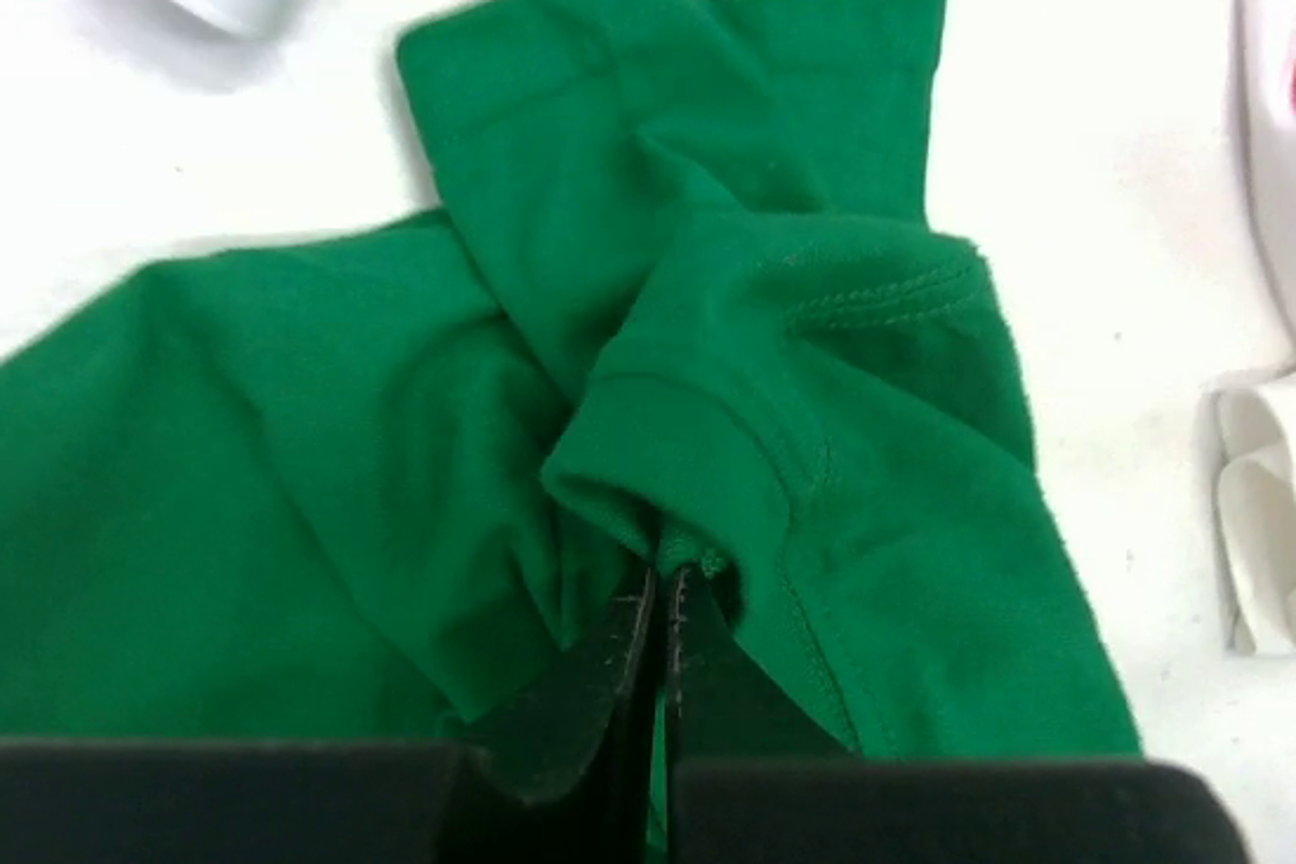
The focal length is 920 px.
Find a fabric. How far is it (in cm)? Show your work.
Location: (298, 490)
Endpoints: (31, 348), (1012, 348)
Size in the image = 1012 - 31 = 981 px
Physical size ≈ 18.8 cm
Distance = focal length * physical size / size in the image = 920 * 18.8 / 981 = 17.6 cm
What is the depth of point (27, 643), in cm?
15.4
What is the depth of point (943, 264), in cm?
19.0
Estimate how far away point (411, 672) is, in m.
0.18
